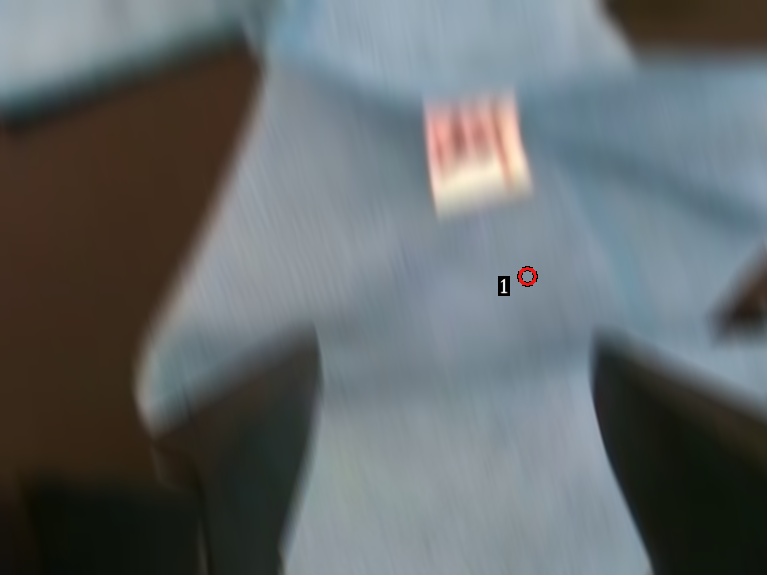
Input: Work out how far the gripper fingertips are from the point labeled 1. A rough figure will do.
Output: The distance from the fingertips to the point labeled 1 is 0.06 m.
